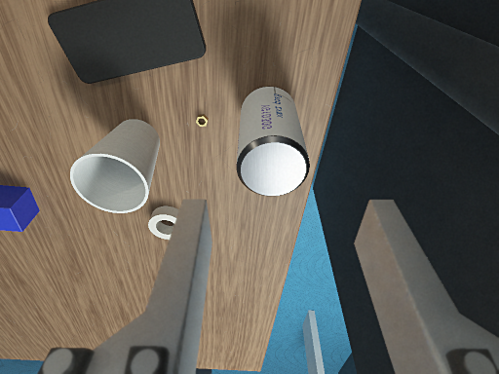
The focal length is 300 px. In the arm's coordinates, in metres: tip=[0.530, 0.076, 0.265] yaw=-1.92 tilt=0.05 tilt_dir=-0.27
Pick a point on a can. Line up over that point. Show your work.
Can: at (271, 143)
Going straight down, the gripper lands at: (263, 29)
Offset right in the picture ≈ 0.005 m
Offset up in the picture ≈ -0.062 m
Picture right, in the arm's axes = (cos(yaw), sin(yaw)) = (cos(-1.92), sin(-1.92)) = (-0.342, -0.940)
Picture up, in the arm's axes = (-sin(yaw), cos(yaw)) = (0.940, -0.342)
Move = offset right × picture right + offset up × picture up = 0.005 × (-0.342, -0.940) + (-0.062) × (0.940, -0.342) = (-0.060, 0.017) m
New position = tip + move = (0.530, 0.076) + (-0.060, 0.017) = (0.470, 0.093) m
Length of the move = √((-0.060)² + 0.017²) = 0.062 m
Lined up already (within 0.02 m)? 0.062 ≥ 0.02, so no
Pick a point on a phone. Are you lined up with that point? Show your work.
Phone: at (127, 36)
Going straight down, the gripper lands at: (263, 29)
Offset right in the picture ≈ -0.139 m
Offset up in the picture ≈ -0.004 m
Picture right, in the arm's axes = (cos(yaw), sin(yaw)) = (cos(-1.92), sin(-1.92)) = (-0.342, -0.940)
Picture up, in the arm's axes = (-sin(yaw), cos(yaw)) = (0.940, -0.342)
Move = offset right × picture right + offset up × picture up = -0.139 × (-0.342, -0.940) + (-0.004) × (0.940, -0.342) = (0.044, 0.132) m
New position = tip + move = (0.530, 0.076) + (0.044, 0.132) = (0.574, 0.208) m
Length of the move = √(0.044² + 0.132²) = 0.139 m
Lined up (within 0.02 m)? 0.139 ≥ 0.02, so no
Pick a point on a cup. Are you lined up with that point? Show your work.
Cup: at (114, 175)
Going straight down, the gripper lands at: (263, 29)
Offset right in the picture ≈ -0.178 m
Offset up in the picture ≈ -0.150 m
Picture right, in the arm's axes = (cos(yaw), sin(yaw)) = (cos(-1.92), sin(-1.92)) = (-0.342, -0.940)
Picture up, in the arm's axes = (-sin(yaw), cos(yaw)) = (0.940, -0.342)
Move = offset right × picture right + offset up × picture up = -0.178 × (-0.342, -0.940) + (-0.150) × (0.940, -0.342) = (-0.080, 0.219) m
New position = tip + move = (0.530, 0.076) + (-0.080, 0.219) = (0.450, 0.295) m
Length of the move = √((-0.080)² + 0.219²) = 0.233 m
Lined up (within 0.02 m)? 0.233 ≥ 0.02, so no
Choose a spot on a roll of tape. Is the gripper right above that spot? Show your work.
Roll of tape: at (161, 227)
Going straight down, the gripper lands at: (263, 29)
Offset right in the picture ≈ -0.156 m
Offset up in the picture ≈ -0.281 m
Picture right, in the arm's axes = (cos(yaw), sin(yaw)) = (cos(-1.92), sin(-1.92)) = (-0.342, -0.940)
Picture up, in the arm's axes = (-sin(yaw), cos(yaw)) = (0.940, -0.342)
Move = offset right × picture right + offset up × picture up = -0.156 × (-0.342, -0.940) + (-0.281) × (0.940, -0.342) = (-0.211, 0.243) m
New position = tip + move = (0.530, 0.076) + (-0.211, 0.243) = (0.319, 0.319) m
Length of the move = √((-0.211)² + 0.243²) = 0.322 m
Lined up (within 0.02 m)? 0.322 ≥ 0.02, so no
